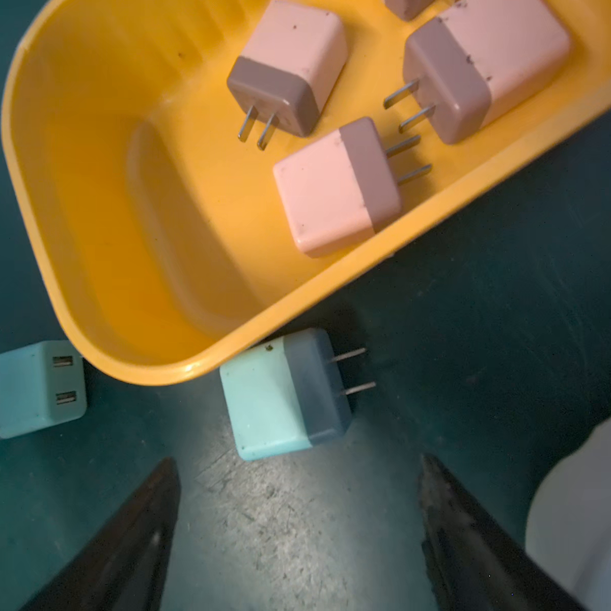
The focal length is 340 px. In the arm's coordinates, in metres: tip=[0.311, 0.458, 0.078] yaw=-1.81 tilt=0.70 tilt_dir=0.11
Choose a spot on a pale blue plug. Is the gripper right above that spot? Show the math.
Pale blue plug: pixel (286, 393)
Spot straight below the gripper: (339, 441)
Error right in the image ≈ -0.016 m
Error up in the image ≈ 0.021 m
Image right, in the arm's axes = (cos(yaw), sin(yaw)) = (cos(-1.81), sin(-1.81)) = (-0.237, -0.972)
Image up, in the arm's axes = (-sin(yaw), cos(yaw)) = (0.972, -0.237)
Move = error right × image right + error up × image up = -0.016 × (-0.237, -0.972) + 0.021 × (0.972, -0.237) = (0.024, 0.011) m
Goal = tip + move = (0.311, 0.458) + (0.024, 0.011) = (0.335, 0.469) m
Distance to move = √(0.024² + 0.011²) = 0.026 m
Lined up (within 0.02 m)? 0.026 ≥ 0.02, so no
